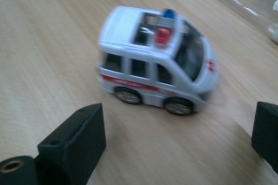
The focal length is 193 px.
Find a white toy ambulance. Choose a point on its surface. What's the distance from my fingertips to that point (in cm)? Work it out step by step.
Where the fingertips would meet: pixel (177, 111), depth ≈ 11.2 cm
White toy ambulance: pixel (157, 60), depth ≈ 8.3 cm
Forward = object depth − fingertip depth = 8.3 − 11.2 = -2.9 cm
Right of the fingertips ≈ -1.1 cm
Down from the fingertips ≈ -2.3 cm
Distance = √(forward² + right² + down²) = √((-2.9)² + (-1.1)² + (-2.3)²) = 3.9 cm
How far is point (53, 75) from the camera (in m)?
0.12
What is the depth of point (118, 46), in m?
0.09
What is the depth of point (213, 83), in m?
0.10
